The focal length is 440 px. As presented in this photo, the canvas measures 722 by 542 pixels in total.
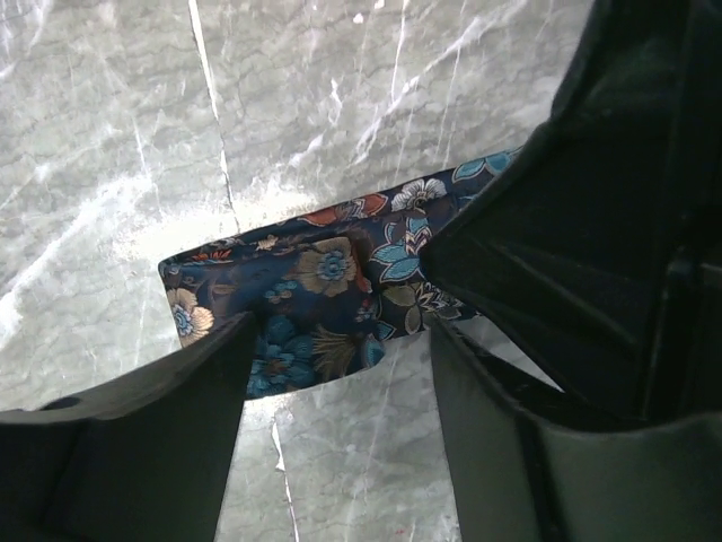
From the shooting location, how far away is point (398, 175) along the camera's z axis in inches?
7.61

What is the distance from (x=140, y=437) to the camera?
0.242 ft

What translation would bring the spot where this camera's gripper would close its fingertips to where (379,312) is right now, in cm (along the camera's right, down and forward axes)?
(1.4, -0.1, 3.9)

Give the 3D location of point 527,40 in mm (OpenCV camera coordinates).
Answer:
(72, -100, 188)

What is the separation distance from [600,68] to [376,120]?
0.136 metres

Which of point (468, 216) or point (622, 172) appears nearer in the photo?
point (622, 172)

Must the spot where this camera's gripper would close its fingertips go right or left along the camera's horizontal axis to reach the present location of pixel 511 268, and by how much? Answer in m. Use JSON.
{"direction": "right", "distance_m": 0.044}

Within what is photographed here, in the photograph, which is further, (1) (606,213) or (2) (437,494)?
(2) (437,494)

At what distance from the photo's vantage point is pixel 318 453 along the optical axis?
0.668 feet

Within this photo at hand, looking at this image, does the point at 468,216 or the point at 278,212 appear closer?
the point at 468,216

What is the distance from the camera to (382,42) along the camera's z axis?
0.620ft

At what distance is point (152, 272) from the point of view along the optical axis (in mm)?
198

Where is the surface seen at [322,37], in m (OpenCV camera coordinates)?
(-0.016, -0.102, 0.189)

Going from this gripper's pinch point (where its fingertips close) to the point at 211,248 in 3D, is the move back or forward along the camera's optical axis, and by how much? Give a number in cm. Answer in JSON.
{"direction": "forward", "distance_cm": 4.0}

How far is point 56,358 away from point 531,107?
0.794 feet

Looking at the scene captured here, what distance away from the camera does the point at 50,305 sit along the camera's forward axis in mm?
200

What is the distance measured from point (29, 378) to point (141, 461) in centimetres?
17.5

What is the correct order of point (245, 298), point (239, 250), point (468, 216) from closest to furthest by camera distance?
point (468, 216) → point (245, 298) → point (239, 250)

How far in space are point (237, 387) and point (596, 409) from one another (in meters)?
0.093

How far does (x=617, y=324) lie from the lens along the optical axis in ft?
0.273

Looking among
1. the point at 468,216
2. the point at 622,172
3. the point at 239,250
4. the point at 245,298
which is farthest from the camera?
the point at 239,250

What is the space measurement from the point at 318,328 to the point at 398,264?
4.6 cm

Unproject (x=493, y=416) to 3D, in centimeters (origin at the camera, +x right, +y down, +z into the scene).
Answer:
(2.5, 2.7, 8.3)

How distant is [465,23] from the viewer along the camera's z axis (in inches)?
7.39

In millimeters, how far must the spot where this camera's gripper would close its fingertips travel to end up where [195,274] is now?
54

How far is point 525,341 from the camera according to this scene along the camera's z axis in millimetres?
113
